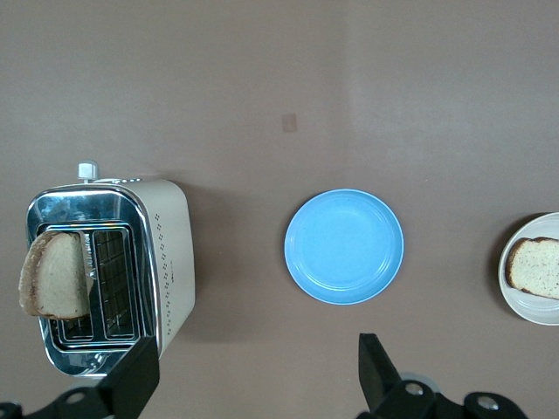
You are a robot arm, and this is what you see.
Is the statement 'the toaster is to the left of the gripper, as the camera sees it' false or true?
true
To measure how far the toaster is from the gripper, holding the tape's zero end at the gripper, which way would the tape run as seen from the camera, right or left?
left
